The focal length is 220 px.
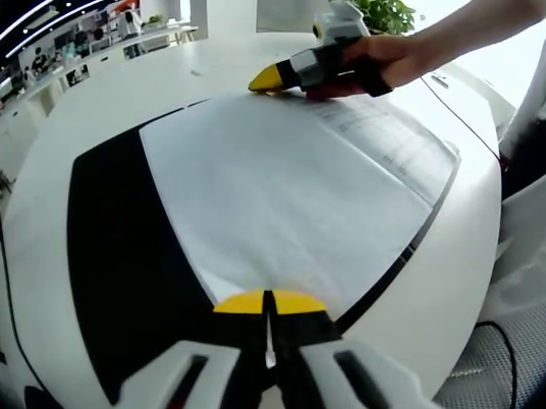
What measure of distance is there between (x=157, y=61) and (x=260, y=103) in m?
0.538

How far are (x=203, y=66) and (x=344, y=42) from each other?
1.159ft

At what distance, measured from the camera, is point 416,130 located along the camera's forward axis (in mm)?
251

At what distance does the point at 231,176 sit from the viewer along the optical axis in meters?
0.183

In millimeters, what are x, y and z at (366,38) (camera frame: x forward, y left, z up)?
(193, -122, 209)

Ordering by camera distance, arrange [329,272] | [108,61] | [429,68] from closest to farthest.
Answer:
[329,272]
[429,68]
[108,61]

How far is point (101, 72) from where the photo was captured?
0.537 m

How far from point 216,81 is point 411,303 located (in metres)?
0.421

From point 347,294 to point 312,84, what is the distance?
247 mm

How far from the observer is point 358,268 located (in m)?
0.135

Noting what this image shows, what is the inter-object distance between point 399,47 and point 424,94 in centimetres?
38.6

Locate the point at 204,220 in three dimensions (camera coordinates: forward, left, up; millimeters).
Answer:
(156, 51, -12)

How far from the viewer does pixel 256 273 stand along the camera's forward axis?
0.132 metres

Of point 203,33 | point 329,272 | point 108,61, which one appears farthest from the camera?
point 203,33

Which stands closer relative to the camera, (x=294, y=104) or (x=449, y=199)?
(x=449, y=199)

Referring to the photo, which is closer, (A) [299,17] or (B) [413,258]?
(B) [413,258]

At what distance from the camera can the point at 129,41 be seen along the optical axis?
60.17 inches

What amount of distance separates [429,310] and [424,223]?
0.078m

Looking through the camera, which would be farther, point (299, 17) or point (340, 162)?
point (299, 17)

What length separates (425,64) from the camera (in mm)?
167

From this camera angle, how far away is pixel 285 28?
242.5 cm

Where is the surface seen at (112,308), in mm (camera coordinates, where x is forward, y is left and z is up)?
(105, 110, -75)

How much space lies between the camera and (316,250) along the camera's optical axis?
0.143 metres
